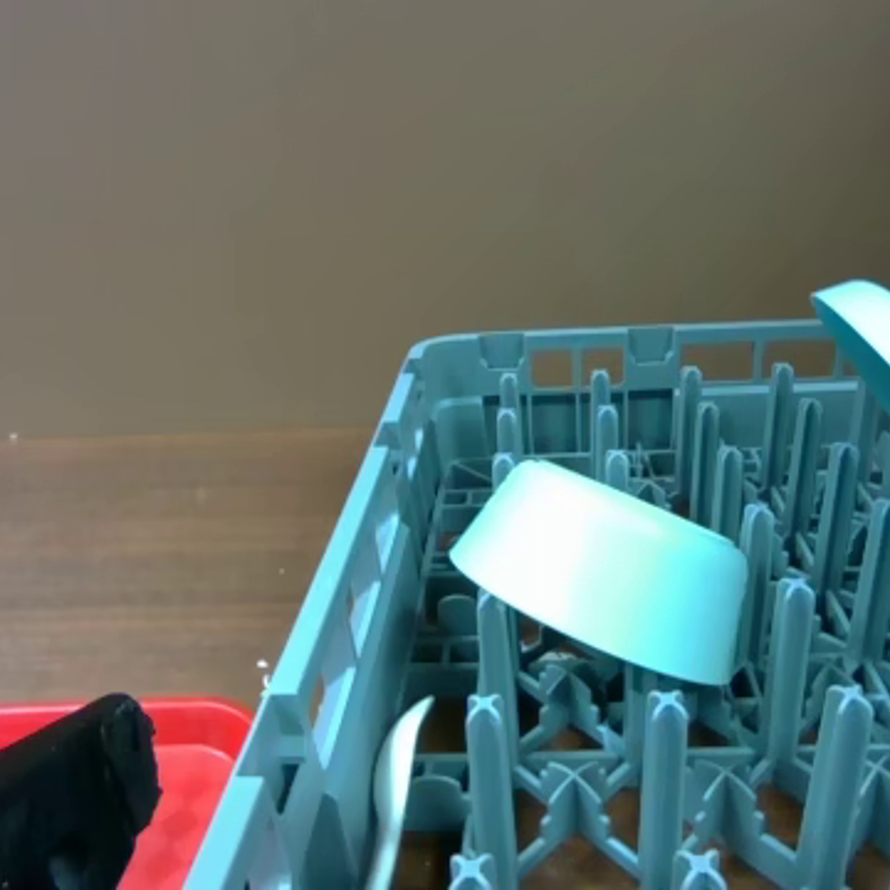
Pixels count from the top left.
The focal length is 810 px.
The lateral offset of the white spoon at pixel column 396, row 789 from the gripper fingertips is 4.6cm to the left.
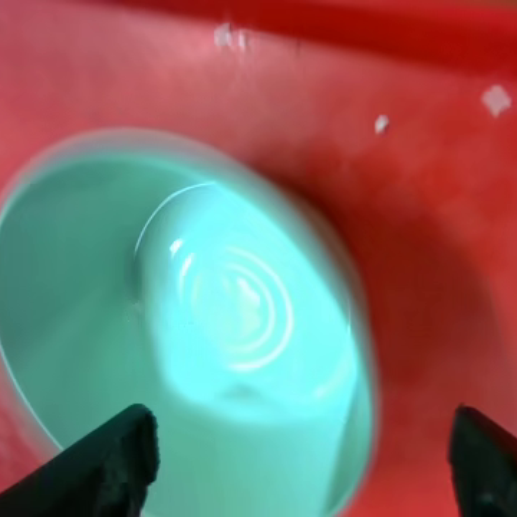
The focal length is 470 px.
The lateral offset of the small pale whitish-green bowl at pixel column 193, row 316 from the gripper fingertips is 3.9cm to the left.
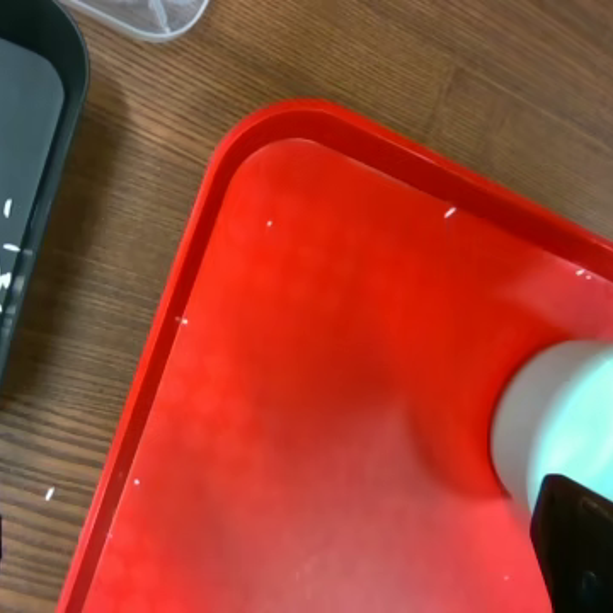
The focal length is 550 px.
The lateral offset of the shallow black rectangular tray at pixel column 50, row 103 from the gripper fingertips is 8.6cm to the left.
